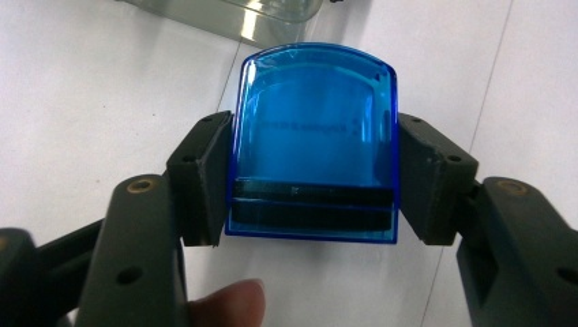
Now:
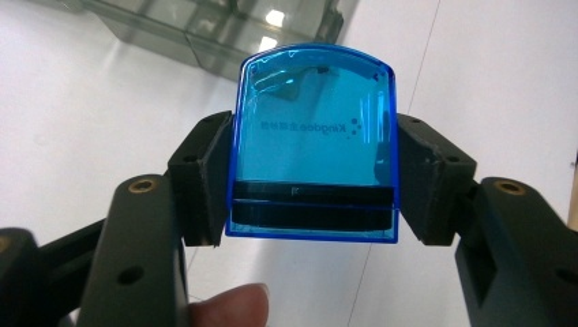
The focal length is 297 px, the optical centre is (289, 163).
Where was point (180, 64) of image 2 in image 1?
out of view
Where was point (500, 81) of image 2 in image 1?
out of view
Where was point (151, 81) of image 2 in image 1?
[47, 31]
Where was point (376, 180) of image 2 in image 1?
moved
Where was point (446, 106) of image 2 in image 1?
[558, 51]
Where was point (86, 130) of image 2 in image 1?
out of view
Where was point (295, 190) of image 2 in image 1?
moved
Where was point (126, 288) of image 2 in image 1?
on the gripper
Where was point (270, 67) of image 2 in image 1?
moved
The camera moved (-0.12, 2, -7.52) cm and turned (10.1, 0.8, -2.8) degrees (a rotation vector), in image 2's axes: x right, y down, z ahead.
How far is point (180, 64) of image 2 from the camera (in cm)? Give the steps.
Same point in image 1: out of view, so can't triangulate
Estimated depth ≈ 19.5 cm
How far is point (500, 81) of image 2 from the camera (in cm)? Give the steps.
Same point in image 1: out of view, so can't triangulate
Estimated depth ≈ 20.0 cm
